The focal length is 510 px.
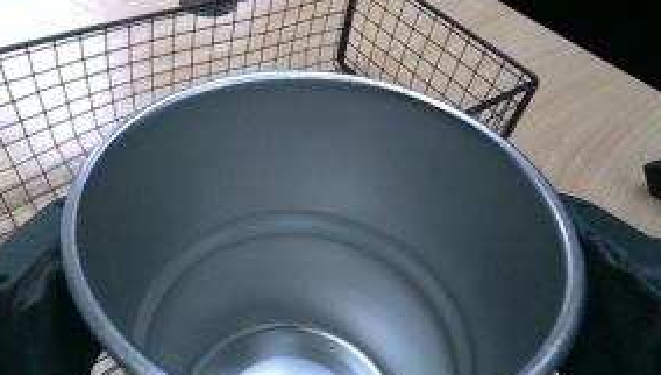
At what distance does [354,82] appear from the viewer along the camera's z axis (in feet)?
0.341

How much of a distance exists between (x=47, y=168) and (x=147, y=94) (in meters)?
0.089

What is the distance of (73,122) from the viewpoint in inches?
11.63

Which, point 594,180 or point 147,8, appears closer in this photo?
point 594,180

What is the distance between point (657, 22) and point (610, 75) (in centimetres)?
39.2

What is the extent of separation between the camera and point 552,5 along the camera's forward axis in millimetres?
852

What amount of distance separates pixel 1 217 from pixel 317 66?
0.788 feet

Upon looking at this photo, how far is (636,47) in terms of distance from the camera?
0.783 meters

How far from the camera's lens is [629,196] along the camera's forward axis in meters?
0.350

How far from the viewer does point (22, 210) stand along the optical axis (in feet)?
0.843

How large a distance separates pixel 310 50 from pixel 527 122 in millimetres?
171

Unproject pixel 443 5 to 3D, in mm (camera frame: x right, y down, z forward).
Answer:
(103, -168, 493)

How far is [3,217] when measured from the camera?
0.826ft

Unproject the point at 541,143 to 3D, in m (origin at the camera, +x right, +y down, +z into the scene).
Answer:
(0.147, -0.030, 0.372)

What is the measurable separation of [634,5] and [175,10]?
0.719 m

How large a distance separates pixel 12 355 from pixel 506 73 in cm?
42.2

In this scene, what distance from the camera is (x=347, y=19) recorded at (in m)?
0.372

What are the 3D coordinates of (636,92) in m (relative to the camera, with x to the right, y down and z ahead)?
(0.247, -0.076, 0.439)

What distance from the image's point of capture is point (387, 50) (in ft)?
1.380
